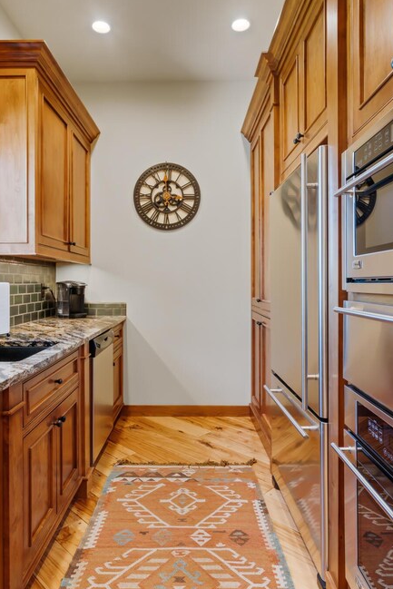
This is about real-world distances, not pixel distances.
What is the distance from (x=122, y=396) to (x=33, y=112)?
237 cm

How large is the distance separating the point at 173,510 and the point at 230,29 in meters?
3.04

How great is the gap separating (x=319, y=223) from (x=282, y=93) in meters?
1.25

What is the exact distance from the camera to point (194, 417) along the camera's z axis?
365 cm

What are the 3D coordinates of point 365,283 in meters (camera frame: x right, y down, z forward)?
(0.49, -0.03, 1.23)

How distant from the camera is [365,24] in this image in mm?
1233

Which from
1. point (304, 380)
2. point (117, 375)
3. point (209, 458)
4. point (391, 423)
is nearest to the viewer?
point (391, 423)

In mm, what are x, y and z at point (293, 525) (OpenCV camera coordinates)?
(474, 1125, 2120)

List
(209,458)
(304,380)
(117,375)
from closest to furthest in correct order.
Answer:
(304,380) → (209,458) → (117,375)

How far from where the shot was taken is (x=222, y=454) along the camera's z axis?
2937 mm

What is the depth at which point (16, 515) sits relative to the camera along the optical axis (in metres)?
1.37

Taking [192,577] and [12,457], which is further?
[192,577]

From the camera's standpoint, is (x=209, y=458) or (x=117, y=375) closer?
(x=209, y=458)

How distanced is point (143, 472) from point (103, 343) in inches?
32.8

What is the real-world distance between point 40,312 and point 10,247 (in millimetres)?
1017

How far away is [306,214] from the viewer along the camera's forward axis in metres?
1.69

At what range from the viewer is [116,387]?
337 centimetres

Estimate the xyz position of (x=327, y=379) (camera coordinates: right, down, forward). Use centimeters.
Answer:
(47, 30, 153)

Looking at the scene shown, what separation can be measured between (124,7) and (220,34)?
0.70 meters

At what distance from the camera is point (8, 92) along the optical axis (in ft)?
7.46

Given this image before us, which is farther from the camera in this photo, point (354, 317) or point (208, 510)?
point (208, 510)

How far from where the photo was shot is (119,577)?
1726 mm

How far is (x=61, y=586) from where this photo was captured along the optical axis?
167cm
